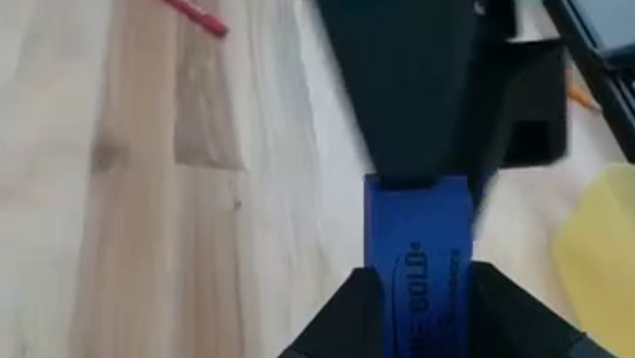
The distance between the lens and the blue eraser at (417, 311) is 11 centimetres.
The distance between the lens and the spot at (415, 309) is 11 centimetres.
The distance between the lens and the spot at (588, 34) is 56 centimetres.
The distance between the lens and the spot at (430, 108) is 11 centimetres.
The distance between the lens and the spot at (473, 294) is 9 centimetres.
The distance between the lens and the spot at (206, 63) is 40 centimetres.
